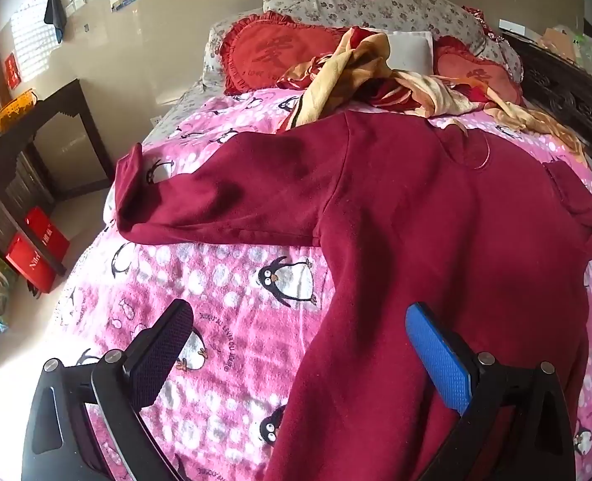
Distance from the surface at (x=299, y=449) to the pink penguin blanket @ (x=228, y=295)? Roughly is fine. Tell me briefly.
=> I'd say 6 inches.
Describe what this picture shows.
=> A dark red long-sleeved top is spread out on a bed with a pink penguin-patterned blanket, with pillows and a crumpled cloth behind it and two gripper fingers in the foreground.
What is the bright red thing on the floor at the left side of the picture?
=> It looks like a red bag or box with some pale markings on it.
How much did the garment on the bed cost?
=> Can't tell from the photo.
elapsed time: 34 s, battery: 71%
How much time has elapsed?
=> 34 seconds have elapsed.
